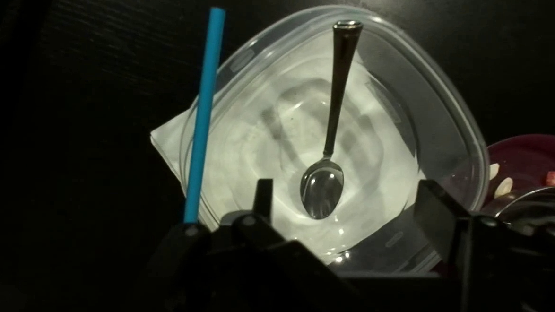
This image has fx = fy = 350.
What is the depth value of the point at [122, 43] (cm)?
24.9

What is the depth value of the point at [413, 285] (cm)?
9.1

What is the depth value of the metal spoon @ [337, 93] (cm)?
20.3

